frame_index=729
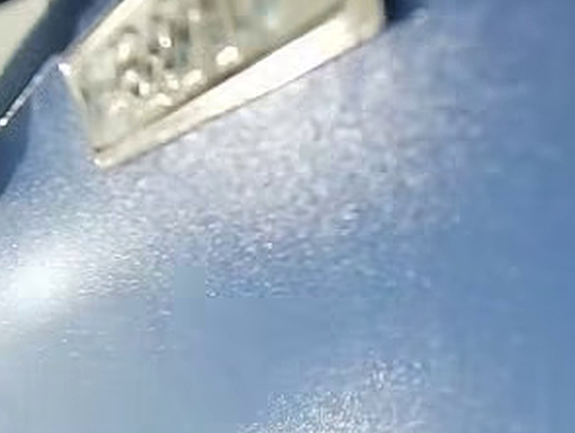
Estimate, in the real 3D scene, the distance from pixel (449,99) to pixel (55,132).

Best guess: 8 cm.

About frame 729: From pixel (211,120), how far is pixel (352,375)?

4 cm or so.

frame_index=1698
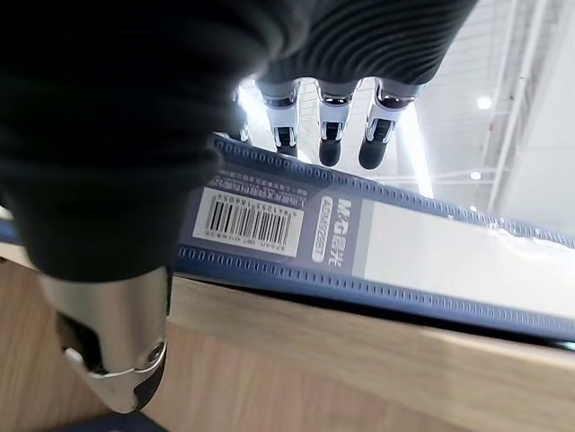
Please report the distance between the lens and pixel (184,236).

About 9 cm.

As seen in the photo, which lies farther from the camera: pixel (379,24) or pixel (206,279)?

It's pixel (206,279).

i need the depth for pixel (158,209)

6 cm.

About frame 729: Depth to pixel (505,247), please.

The camera is 6 cm from pixel (505,247).

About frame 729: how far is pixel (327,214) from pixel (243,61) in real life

They're about 3 cm apart.

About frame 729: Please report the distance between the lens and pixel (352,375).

Approximately 8 cm.

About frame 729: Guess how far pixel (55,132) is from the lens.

Close to 12 cm.

